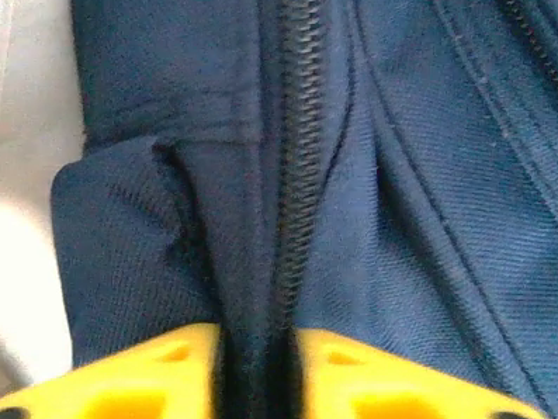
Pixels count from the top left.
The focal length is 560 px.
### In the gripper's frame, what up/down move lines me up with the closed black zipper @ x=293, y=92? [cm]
You'd move 4.1 cm up.

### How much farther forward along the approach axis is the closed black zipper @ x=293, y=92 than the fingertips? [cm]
Something like 1.7 cm.

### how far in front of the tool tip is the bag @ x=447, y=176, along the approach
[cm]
About 5.1 cm.

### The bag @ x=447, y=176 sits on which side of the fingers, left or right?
The answer is right.

